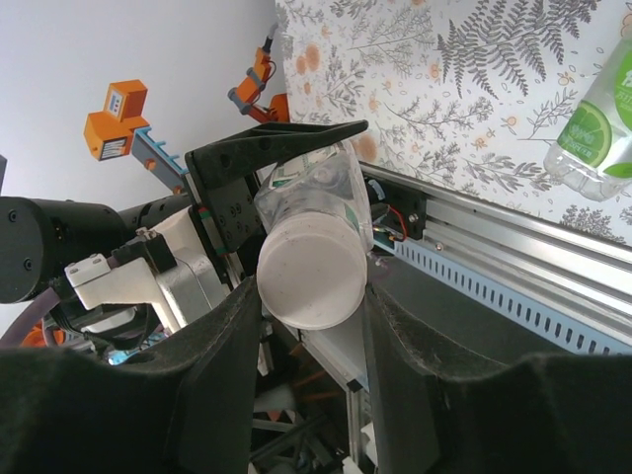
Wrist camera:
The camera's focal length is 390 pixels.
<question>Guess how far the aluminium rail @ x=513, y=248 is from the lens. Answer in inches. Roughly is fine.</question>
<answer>16 in</answer>
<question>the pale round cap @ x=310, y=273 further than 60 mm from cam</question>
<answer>Yes</answer>
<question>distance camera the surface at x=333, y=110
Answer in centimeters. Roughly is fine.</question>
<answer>62 cm</answer>
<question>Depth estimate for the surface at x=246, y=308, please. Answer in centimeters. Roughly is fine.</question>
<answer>11 cm</answer>
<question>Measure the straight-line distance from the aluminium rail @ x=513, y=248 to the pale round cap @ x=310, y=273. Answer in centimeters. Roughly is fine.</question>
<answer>36 cm</answer>
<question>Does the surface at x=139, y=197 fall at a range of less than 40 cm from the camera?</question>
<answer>No</answer>
